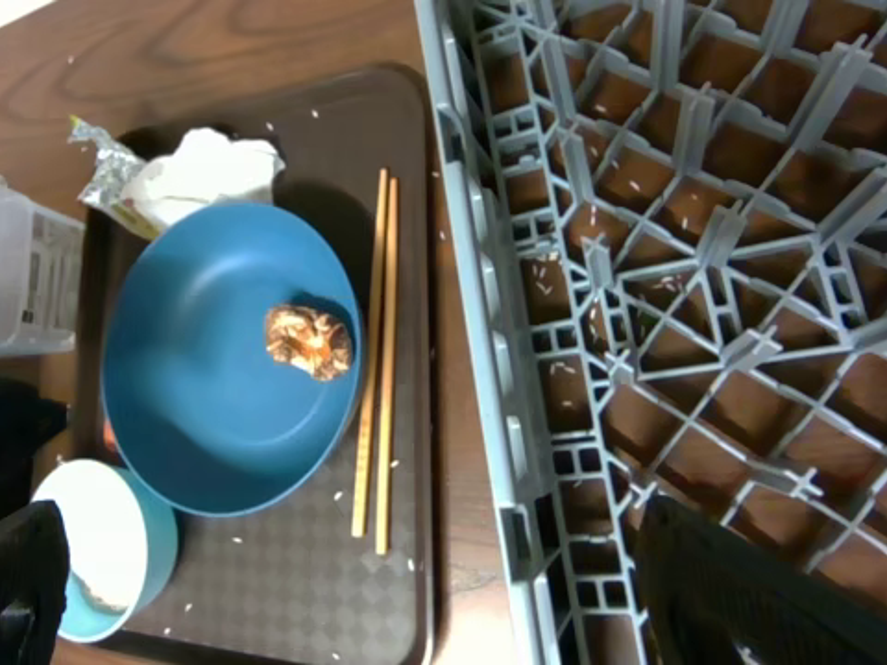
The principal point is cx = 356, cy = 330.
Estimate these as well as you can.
If the gripper had to move its fingertip point to the light-blue cup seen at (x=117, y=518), what x, y, z displacement in cm along the camera axes (x right, y up, z backward) would that be?
Answer:
-16.8, -9.8, -32.5
